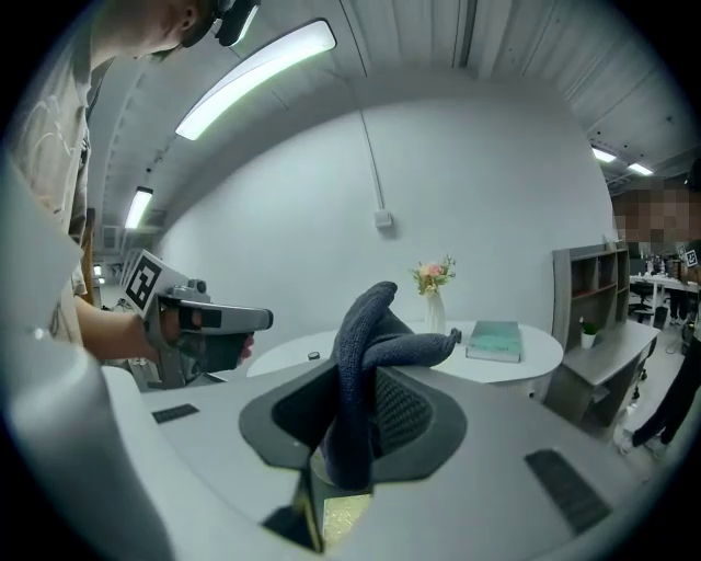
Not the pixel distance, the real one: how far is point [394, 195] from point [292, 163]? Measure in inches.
29.2 in.
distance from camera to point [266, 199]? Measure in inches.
41.0 in.
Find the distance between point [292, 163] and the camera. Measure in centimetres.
96.8 cm.
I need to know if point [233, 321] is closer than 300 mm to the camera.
Yes.
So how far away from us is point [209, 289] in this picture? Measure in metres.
1.306 m.
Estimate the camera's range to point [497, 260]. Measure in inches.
27.5 in.
